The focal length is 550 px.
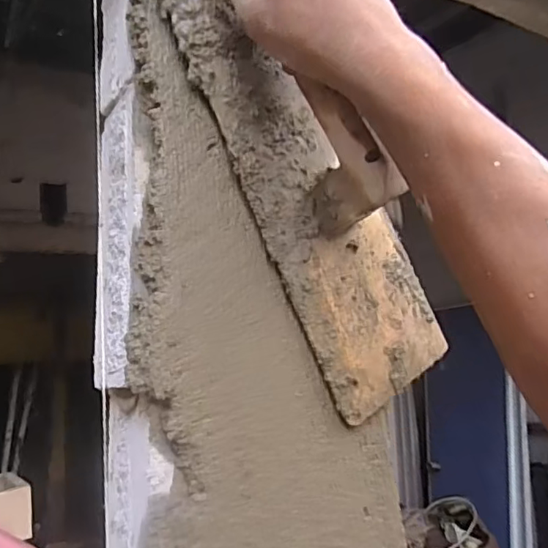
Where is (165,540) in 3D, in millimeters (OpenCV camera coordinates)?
(-59, 139, 306)

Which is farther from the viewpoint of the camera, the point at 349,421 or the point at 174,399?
the point at 349,421

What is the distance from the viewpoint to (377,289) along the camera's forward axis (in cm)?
39.8

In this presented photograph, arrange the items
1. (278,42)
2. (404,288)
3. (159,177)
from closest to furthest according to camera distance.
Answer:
(278,42)
(159,177)
(404,288)

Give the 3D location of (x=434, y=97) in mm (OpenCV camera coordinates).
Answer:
(78, -87, 269)

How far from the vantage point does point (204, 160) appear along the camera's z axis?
13.76 inches

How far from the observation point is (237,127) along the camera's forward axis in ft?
1.159

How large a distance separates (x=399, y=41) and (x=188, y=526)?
27.9 cm

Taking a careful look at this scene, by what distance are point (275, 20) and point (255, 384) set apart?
0.697ft

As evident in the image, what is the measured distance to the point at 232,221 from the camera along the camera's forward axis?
354 millimetres

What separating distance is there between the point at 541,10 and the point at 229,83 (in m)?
0.713

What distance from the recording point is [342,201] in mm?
354

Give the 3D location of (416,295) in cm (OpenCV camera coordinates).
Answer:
(10.3, 1.4, 42.0)

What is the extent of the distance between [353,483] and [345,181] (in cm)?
19.3

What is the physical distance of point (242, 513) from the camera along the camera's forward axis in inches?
12.84

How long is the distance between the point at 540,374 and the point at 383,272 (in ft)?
0.490

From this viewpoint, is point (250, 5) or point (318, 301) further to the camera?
point (318, 301)

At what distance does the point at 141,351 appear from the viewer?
311 millimetres

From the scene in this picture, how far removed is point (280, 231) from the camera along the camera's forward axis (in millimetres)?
360

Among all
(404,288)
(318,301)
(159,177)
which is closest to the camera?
(159,177)

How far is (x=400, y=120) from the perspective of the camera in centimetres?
27.6

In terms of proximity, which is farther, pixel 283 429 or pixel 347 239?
pixel 347 239

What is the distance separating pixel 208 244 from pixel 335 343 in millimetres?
106
